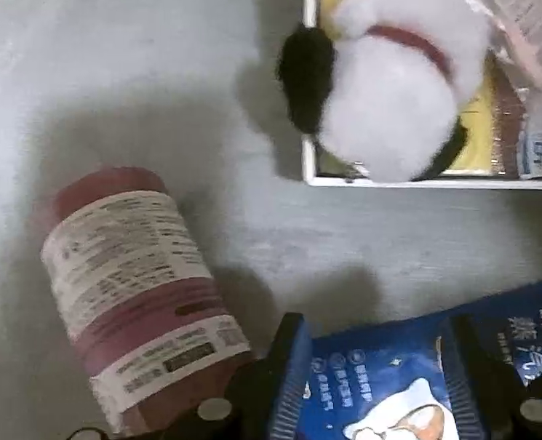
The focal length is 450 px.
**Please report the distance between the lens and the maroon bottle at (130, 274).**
By my estimate, the maroon bottle at (130, 274) is 13.0 centimetres from the camera.

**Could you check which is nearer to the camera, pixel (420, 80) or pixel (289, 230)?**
For pixel (420, 80) versus pixel (289, 230), closer to the camera is pixel (420, 80).

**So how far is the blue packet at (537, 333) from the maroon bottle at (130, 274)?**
The segment joining the blue packet at (537, 333) and the maroon bottle at (130, 274) has a length of 14.9 centimetres.

